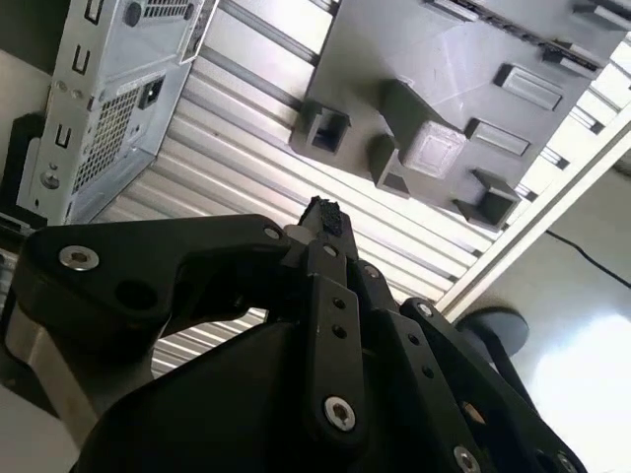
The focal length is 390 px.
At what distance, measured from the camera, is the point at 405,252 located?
1.380 ft

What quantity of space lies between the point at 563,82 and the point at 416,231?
180mm

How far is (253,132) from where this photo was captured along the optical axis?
351mm

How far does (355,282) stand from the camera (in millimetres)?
116

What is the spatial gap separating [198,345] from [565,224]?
1.336 meters

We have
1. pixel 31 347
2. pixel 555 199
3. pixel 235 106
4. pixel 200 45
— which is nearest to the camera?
pixel 31 347

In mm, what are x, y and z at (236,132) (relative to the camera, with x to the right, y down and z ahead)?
(-70, -93, 351)

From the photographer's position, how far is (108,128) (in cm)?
25.1

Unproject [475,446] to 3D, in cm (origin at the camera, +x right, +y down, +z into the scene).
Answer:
(2.8, 3.7, 6.7)

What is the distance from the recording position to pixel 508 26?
297mm

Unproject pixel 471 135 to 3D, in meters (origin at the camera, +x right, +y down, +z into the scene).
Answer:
(0.135, -0.086, 0.334)

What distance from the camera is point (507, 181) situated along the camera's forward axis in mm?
366

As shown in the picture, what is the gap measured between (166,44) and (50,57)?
0.204 ft

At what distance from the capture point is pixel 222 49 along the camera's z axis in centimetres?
31.5

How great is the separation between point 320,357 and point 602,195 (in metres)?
1.551

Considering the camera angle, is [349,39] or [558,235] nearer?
[349,39]

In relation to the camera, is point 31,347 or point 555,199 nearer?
point 31,347

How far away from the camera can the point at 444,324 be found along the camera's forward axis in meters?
0.109

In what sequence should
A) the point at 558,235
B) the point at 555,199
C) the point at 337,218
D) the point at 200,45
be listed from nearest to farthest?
1. the point at 337,218
2. the point at 200,45
3. the point at 555,199
4. the point at 558,235

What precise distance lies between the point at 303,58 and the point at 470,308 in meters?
1.435

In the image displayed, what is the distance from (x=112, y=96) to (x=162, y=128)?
0.155 metres

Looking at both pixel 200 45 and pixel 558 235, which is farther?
pixel 558 235

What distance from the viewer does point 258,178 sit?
1.230ft
